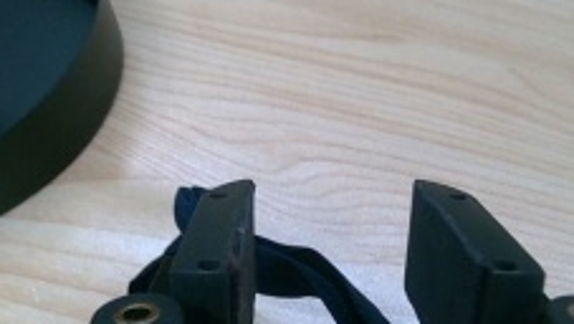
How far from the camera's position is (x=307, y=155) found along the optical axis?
0.192m

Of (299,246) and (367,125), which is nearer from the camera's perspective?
(299,246)

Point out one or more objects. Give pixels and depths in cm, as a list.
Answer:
- dark strap (347, 310): 15.1 cm

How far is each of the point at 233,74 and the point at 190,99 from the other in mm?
20

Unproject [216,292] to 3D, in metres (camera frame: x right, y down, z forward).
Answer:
(-0.010, 0.018, 0.073)

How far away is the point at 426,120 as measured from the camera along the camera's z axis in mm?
201

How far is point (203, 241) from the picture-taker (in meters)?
0.082

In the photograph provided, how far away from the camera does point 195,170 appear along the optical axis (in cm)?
18.9

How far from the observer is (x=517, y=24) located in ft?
0.753

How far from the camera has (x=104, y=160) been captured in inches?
7.58

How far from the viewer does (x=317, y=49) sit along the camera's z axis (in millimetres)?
223

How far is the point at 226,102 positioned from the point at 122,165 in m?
0.045

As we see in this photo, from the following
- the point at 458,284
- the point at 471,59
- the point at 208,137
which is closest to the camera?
the point at 458,284

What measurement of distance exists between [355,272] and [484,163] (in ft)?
0.202

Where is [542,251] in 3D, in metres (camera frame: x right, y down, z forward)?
(0.079, 0.028, 0.169)

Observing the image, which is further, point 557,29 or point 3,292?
point 557,29

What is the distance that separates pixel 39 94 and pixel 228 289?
165 mm

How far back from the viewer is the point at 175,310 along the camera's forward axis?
7.0cm
